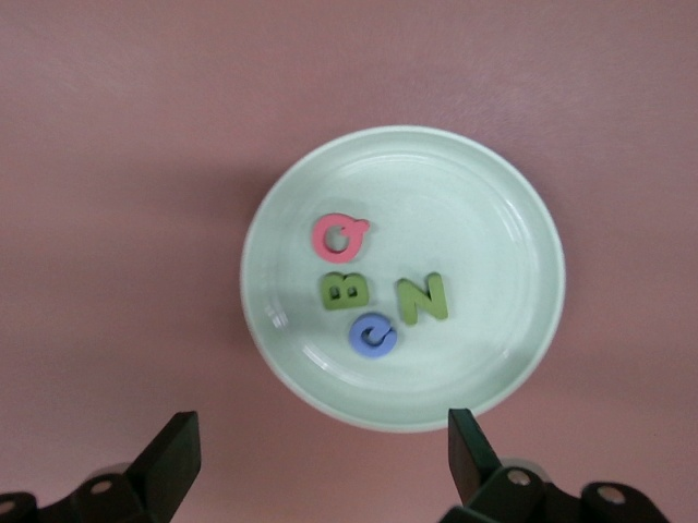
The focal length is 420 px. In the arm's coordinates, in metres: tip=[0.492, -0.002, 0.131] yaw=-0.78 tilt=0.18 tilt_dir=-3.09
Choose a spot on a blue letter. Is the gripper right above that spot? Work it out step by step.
Blue letter: at (372, 335)
Spot straight below the gripper: (354, 309)
Error right in the image: about 0.011 m
Error up in the image: about -0.019 m
Image right, in the arm's axes = (cos(yaw), sin(yaw)) = (cos(-0.78), sin(-0.78)) = (0.711, -0.703)
Image up, in the arm's axes = (-sin(yaw), cos(yaw)) = (0.703, 0.711)
Move = error right * image right + error up * image up = 0.011 * (0.711, -0.703) + (-0.019) * (0.703, 0.711) = (-0.006, -0.021) m
Goal = tip + move = (0.492, -0.002) + (-0.006, -0.021) = (0.486, -0.023) m
Distance to move = sqrt((-0.006)^2 + (-0.021)^2) = 0.022 m
Lined up (within 0.02 m)? 0.022 >= 0.02, so no
